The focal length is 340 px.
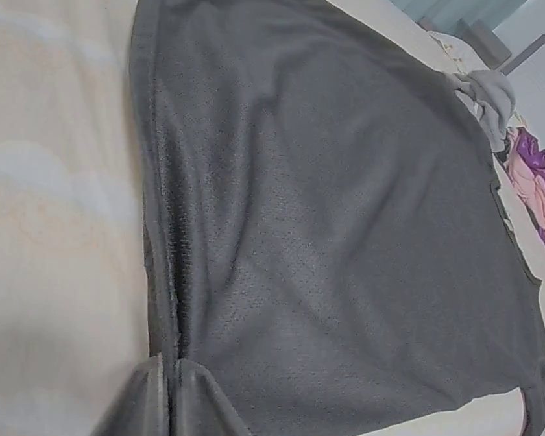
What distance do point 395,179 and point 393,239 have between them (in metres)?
0.058

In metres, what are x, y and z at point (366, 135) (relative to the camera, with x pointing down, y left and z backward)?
(-0.063, -0.075, -0.265)

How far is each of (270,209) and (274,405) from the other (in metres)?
0.084

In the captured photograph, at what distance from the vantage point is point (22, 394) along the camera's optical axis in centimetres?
7.1

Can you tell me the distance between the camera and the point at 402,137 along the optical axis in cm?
31.3

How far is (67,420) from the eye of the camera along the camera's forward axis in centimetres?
7.8

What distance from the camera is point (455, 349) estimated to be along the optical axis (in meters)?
0.222

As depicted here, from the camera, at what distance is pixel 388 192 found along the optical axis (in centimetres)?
24.3

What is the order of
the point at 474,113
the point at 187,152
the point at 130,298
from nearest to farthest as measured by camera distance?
the point at 130,298 → the point at 187,152 → the point at 474,113

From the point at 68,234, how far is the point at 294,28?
0.277 metres

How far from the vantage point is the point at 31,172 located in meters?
0.094

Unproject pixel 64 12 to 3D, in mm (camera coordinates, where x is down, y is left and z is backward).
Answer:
(-109, 102, -133)

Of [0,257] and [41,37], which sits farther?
[41,37]

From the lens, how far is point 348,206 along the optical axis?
20.2 centimetres

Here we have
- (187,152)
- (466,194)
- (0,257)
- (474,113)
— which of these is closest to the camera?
(0,257)

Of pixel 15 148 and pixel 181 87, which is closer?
pixel 15 148

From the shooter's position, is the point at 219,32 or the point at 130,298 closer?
the point at 130,298

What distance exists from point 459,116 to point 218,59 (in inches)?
17.30

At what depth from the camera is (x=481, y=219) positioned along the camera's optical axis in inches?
14.48

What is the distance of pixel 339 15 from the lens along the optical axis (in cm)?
38.8

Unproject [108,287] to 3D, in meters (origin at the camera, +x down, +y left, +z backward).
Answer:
(0.023, 0.052, -0.099)

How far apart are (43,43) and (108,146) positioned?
64 mm

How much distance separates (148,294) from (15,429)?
0.060 meters
